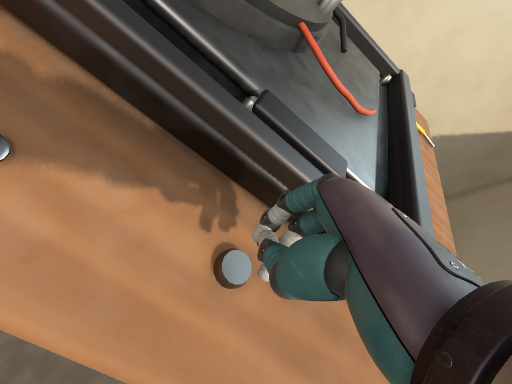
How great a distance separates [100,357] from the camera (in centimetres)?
16.6

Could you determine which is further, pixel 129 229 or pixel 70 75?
pixel 70 75

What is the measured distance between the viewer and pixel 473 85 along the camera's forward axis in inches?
73.43

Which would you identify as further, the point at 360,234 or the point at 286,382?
the point at 286,382

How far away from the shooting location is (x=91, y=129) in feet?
0.735

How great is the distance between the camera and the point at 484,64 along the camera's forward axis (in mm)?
1754

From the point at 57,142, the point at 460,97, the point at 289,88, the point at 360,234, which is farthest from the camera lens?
the point at 460,97

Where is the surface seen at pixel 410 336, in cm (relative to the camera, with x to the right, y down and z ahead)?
(4.0, 3.8, 6.1)

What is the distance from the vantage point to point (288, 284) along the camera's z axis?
11.2cm

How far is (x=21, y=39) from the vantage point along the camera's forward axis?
0.222m

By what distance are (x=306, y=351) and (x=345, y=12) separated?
716mm

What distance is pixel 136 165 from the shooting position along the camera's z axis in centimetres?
23.4

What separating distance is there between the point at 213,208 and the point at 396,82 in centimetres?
61.6

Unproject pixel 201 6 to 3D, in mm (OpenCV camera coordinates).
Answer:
(-64, -218, 273)

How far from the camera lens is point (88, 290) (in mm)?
176

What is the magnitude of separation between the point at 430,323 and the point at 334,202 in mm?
60

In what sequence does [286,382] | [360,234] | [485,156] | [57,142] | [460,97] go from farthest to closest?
[485,156] → [460,97] → [286,382] → [57,142] → [360,234]

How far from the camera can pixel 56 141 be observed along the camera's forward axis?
0.669 feet

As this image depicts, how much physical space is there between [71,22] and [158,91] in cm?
8.7

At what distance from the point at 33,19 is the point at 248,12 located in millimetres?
213

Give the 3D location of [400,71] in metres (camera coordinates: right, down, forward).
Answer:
(0.390, -0.325, 0.627)

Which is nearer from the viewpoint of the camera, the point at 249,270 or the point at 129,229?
the point at 129,229

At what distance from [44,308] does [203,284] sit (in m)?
0.114
